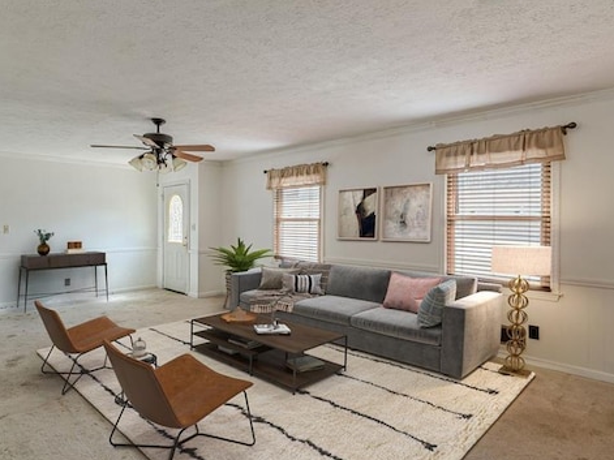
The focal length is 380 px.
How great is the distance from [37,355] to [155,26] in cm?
335

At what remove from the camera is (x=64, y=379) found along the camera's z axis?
9.92 ft

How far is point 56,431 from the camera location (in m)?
2.29

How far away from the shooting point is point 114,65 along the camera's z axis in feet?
8.19

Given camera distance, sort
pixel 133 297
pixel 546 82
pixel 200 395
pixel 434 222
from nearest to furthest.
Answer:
1. pixel 200 395
2. pixel 546 82
3. pixel 434 222
4. pixel 133 297

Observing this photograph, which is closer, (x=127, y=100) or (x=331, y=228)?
(x=127, y=100)

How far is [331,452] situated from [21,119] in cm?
421

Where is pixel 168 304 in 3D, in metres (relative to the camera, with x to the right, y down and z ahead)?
(-2.23, 1.19, 5.97)

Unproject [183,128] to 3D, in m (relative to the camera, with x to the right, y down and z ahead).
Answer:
(-1.44, -1.17, 4.27)

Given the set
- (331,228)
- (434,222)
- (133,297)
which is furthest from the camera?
(133,297)

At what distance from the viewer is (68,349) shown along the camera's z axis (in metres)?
2.81

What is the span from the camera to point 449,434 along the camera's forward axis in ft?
8.21

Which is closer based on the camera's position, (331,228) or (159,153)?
(159,153)

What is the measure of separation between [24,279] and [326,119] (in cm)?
534

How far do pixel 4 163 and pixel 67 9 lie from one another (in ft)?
16.2

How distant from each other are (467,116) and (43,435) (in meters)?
4.48

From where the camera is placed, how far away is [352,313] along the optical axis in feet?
13.0

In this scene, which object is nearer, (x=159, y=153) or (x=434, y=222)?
(x=159, y=153)

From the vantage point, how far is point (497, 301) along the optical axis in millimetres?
3796

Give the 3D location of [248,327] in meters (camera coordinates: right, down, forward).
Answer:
(-0.54, 0.88, 3.43)

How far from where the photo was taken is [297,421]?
254 cm

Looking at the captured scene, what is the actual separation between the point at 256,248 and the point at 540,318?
13.0 ft

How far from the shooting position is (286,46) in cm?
235
